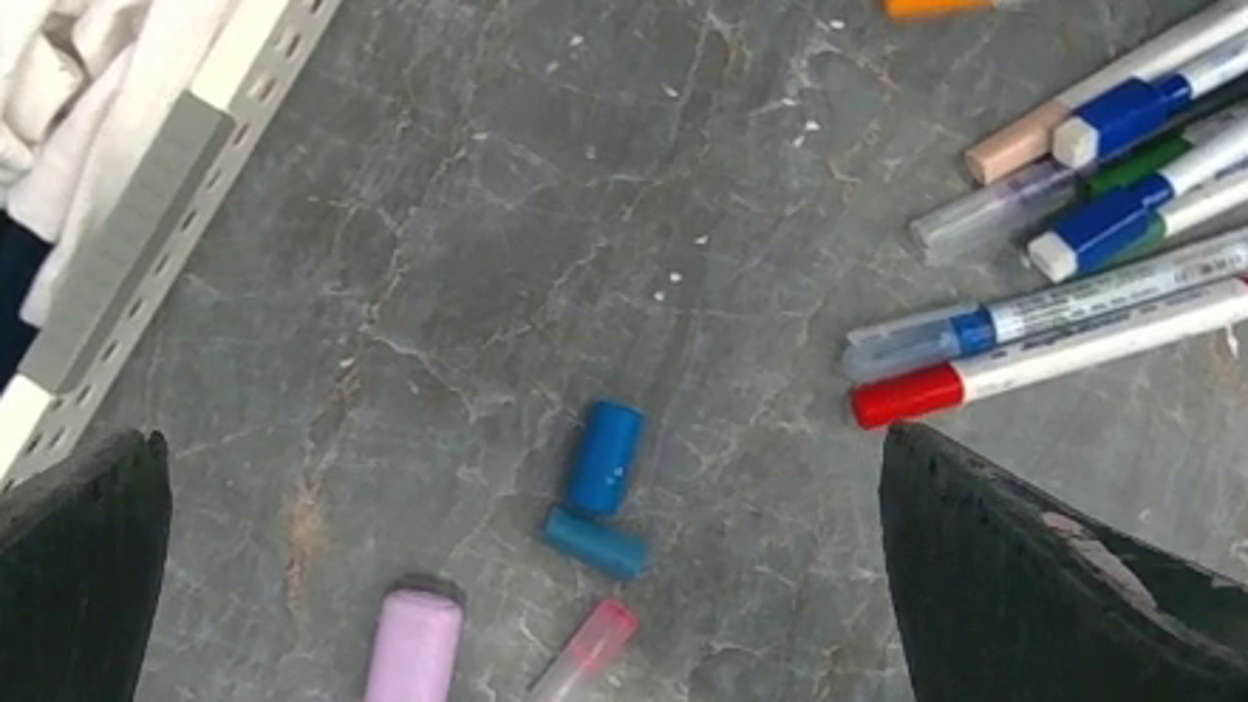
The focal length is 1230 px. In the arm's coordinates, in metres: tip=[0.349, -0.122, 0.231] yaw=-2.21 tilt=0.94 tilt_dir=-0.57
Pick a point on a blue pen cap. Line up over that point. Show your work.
Blue pen cap: at (609, 428)
Going straight down, the gripper lands at: (598, 398)
Error right in the image ≈ 0.004 m
Error up in the image ≈ -0.008 m
Image right, in the arm's axes = (cos(yaw), sin(yaw)) = (cos(-2.21), sin(-2.21)) = (-0.597, -0.803)
Image up, in the arm's axes = (-sin(yaw), cos(yaw)) = (0.803, -0.597)
Move = error right * image right + error up * image up = 0.004 * (-0.597, -0.803) + (-0.008) * (0.803, -0.597) = (-0.009, 0.002) m
Goal = tip + move = (0.349, -0.122) + (-0.009, 0.002) = (0.340, -0.120) m
Length of the move = sqrt((-0.009)^2 + 0.002^2) = 0.009 m
Already lined up (within 0.02 m)? 0.009 < 0.02, so yes
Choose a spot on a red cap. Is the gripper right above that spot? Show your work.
Red cap: at (926, 392)
Going straight down, the gripper lands at: (598, 398)
Error right in the image ≈ 0.094 m
Error up in the image ≈ 0.000 m
Image right, in the arm's axes = (cos(yaw), sin(yaw)) = (cos(-2.21), sin(-2.21)) = (-0.597, -0.803)
Image up, in the arm's axes = (-sin(yaw), cos(yaw)) = (0.803, -0.597)
Move = error right * image right + error up * image up = 0.094 * (-0.597, -0.803) + 0.000 * (0.803, -0.597) = (-0.056, -0.075) m
Goal = tip + move = (0.349, -0.122) + (-0.056, -0.075) = (0.293, -0.197) m
Length of the move = sqrt((-0.056)^2 + (-0.075)^2) = 0.094 m
Lined up (within 0.02 m)? 0.094 >= 0.02, so no
